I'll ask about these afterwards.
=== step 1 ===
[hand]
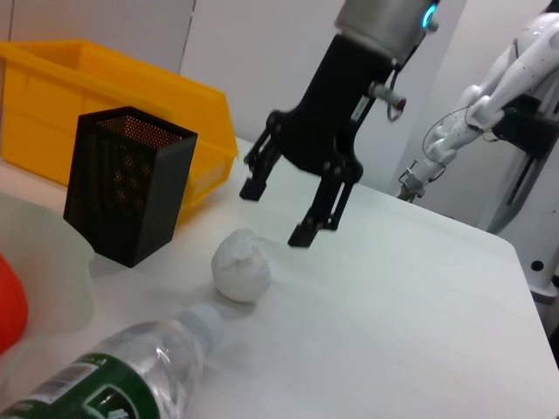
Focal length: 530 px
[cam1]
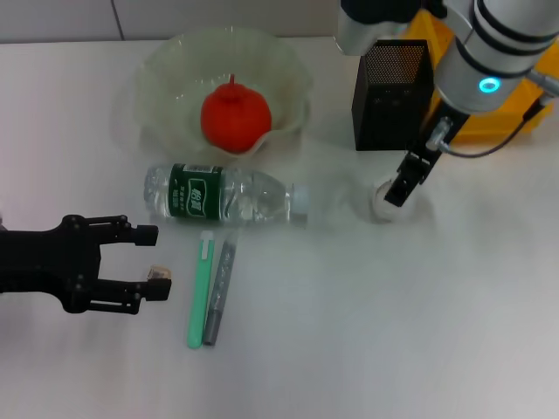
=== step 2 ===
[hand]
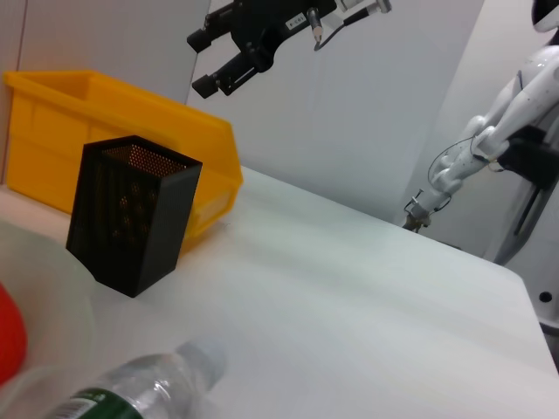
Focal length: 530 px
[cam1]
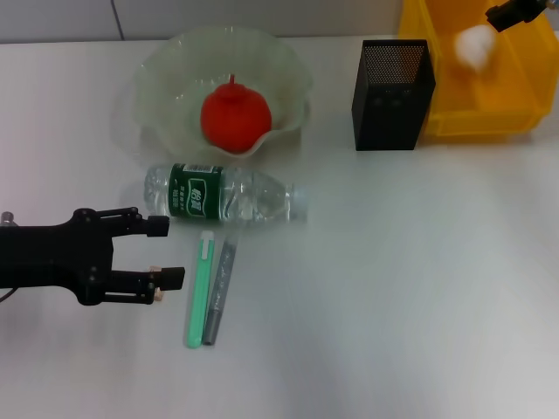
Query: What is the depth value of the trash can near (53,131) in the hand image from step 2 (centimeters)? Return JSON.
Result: {"answer_cm": 51.3}
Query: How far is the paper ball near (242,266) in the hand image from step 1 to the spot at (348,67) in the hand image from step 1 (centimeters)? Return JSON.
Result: {"answer_cm": 17.4}
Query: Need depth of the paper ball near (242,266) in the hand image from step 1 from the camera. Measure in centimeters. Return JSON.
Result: {"answer_cm": 42.3}
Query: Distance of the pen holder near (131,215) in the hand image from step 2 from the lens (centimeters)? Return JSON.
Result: {"answer_cm": 41.7}
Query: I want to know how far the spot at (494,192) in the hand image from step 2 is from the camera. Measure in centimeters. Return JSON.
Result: {"answer_cm": 258.1}
